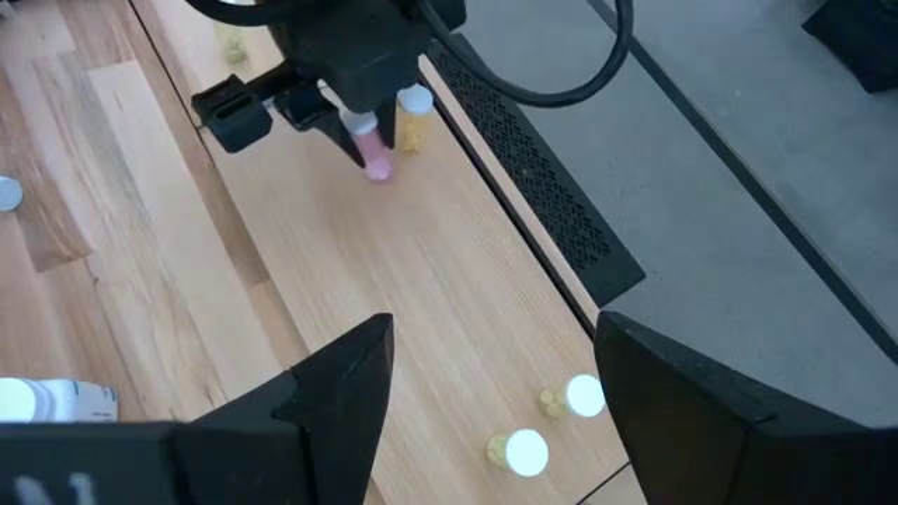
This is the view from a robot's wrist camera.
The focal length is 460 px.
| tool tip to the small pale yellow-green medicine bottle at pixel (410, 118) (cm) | 28.8 |
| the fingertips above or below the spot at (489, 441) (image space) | above |
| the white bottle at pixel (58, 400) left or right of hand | left |
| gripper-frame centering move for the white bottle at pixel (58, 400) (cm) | 25.2 left; 12.3 down |
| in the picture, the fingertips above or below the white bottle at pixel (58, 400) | above |
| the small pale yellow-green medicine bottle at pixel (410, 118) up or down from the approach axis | up |
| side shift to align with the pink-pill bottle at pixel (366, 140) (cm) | 7.9 left |
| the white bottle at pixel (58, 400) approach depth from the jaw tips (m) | 0.129 |
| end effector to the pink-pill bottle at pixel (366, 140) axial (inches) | 10.3 |
